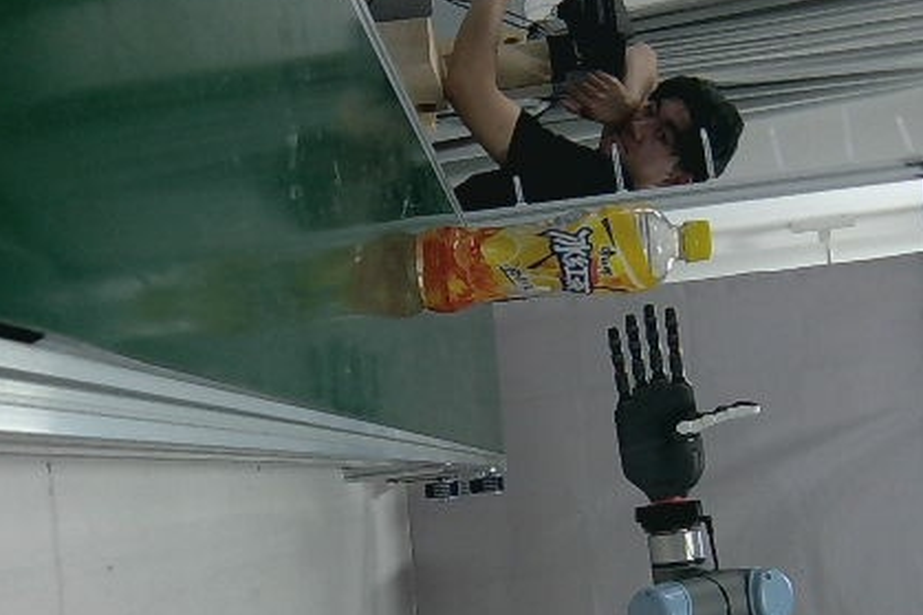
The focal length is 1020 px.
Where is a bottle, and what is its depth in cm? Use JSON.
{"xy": [609, 250], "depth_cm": 78.5}
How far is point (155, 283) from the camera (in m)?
0.273
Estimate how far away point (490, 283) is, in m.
0.799
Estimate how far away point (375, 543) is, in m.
1.480
